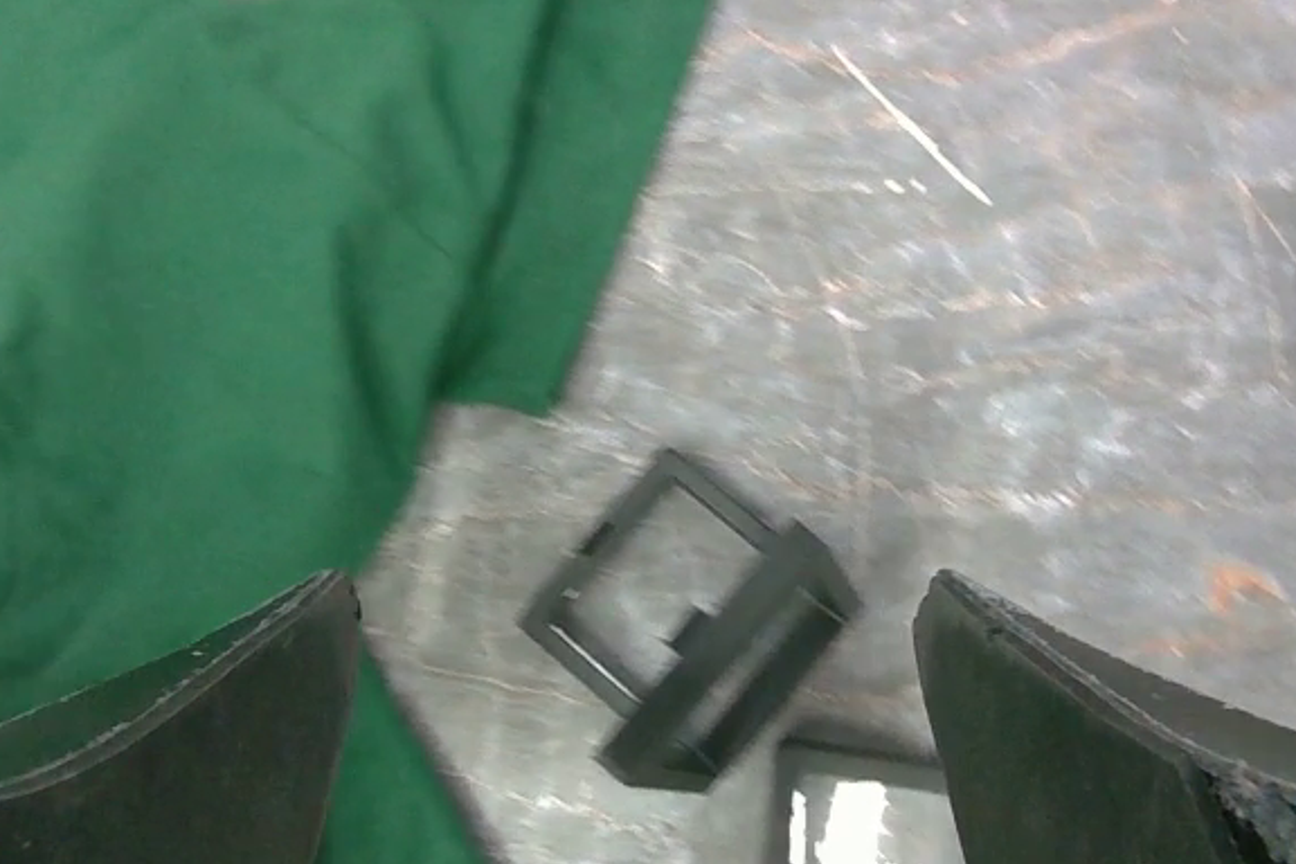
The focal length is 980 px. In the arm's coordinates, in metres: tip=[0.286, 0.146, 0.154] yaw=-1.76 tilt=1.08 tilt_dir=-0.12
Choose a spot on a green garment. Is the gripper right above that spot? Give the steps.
Green garment: at (241, 235)
Going straight down, the gripper lands at: (680, 612)
Error right in the image ≈ -0.140 m
Error up in the image ≈ 0.119 m
Image right, in the arm's axes = (cos(yaw), sin(yaw)) = (cos(-1.76), sin(-1.76)) = (-0.188, -0.982)
Image up, in the arm's axes = (-sin(yaw), cos(yaw)) = (0.982, -0.188)
Move = error right · image right + error up · image up = -0.140 · (-0.188, -0.982) + 0.119 · (0.982, -0.188) = (0.143, 0.115) m
New position = tip + move = (0.286, 0.146) + (0.143, 0.115) = (0.429, 0.261) m
Length of the move = √(0.143² + 0.115²) = 0.184 m
Lined up (within 0.02 m)? 0.184 ≥ 0.02, so no
